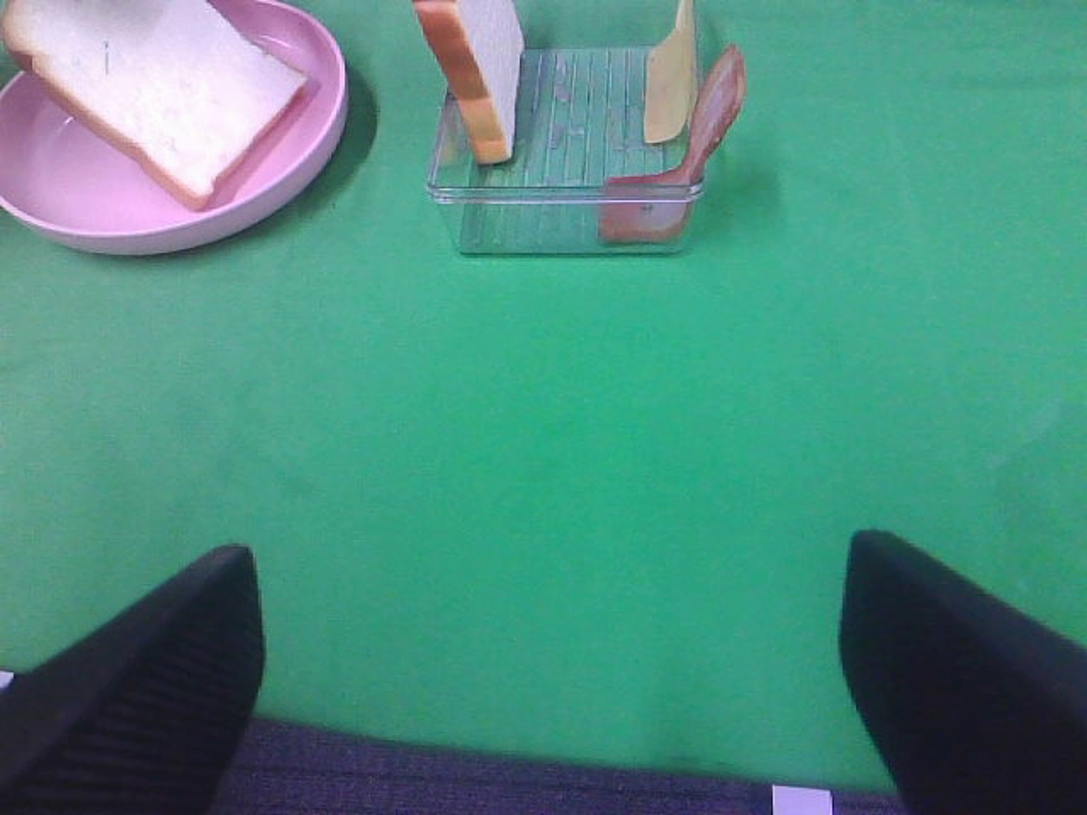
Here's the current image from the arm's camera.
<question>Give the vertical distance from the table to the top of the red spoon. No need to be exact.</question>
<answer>It reaches 87 mm.</answer>
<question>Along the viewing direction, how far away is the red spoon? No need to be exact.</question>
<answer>The depth is 403 mm.</answer>
